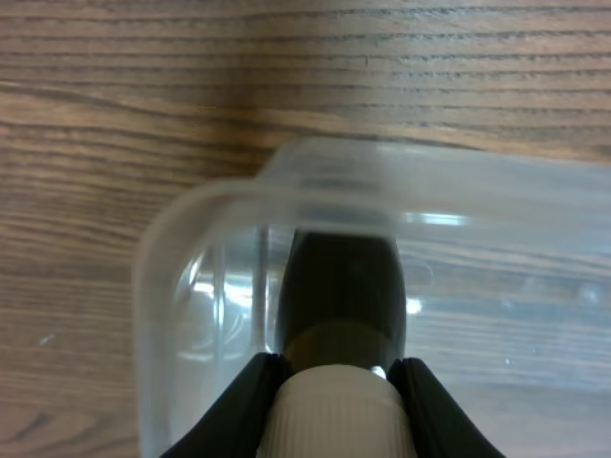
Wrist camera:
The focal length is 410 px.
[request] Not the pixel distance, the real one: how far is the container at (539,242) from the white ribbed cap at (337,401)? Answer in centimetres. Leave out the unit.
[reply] 14.0
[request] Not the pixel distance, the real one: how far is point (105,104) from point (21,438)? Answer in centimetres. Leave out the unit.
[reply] 18.9
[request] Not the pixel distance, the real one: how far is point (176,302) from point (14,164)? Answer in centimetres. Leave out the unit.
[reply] 8.3
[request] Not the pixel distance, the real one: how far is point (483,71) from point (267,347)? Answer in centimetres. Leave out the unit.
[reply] 14.8
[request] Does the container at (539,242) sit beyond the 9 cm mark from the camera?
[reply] yes
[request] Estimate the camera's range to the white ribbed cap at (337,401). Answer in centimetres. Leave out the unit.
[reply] 7.1
